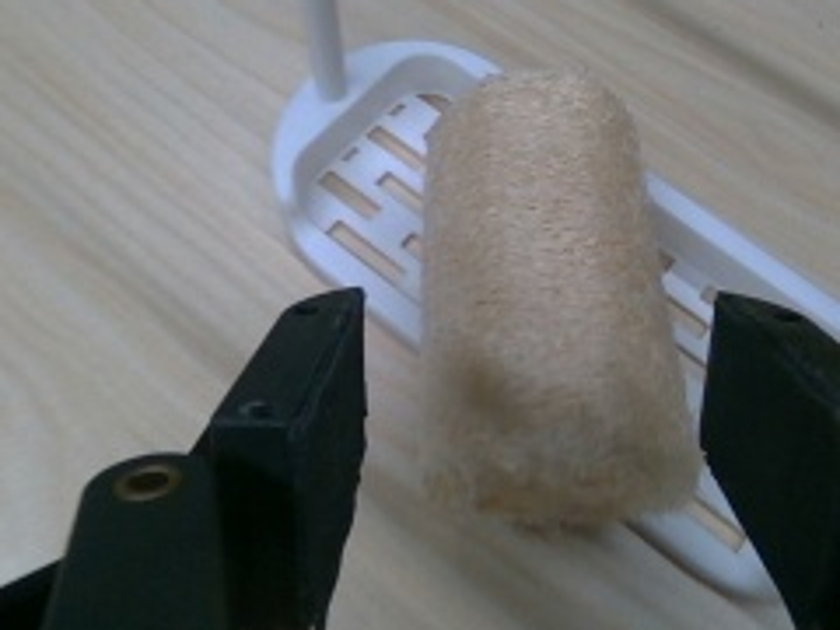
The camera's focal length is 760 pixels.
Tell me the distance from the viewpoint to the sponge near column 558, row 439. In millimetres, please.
approx. 120 millimetres
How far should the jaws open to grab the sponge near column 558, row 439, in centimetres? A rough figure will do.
approx. 4 centimetres
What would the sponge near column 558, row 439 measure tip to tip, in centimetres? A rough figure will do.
approx. 8 centimetres
